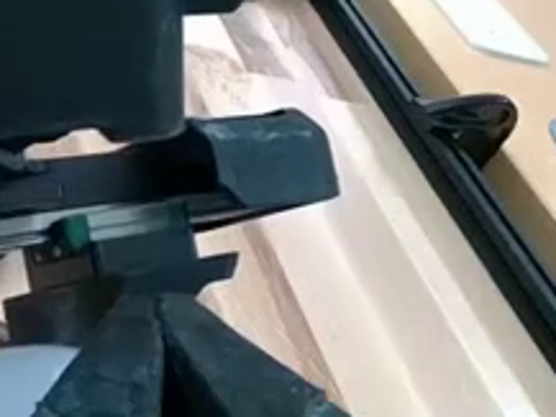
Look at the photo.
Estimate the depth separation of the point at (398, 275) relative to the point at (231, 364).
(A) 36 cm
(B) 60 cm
(A) 36 cm
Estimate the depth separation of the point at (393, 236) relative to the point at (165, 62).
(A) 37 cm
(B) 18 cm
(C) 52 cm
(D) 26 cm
(A) 37 cm
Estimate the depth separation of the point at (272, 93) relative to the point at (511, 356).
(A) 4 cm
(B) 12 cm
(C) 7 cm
(C) 7 cm
